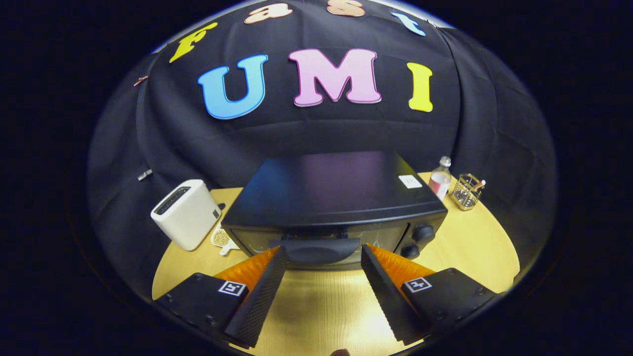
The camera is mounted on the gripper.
the surface at column 242, row 75 behind the surface at column 229, row 220 (depth) - 11.0 inches
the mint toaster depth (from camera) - can't see any mint toaster
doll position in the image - not in frame
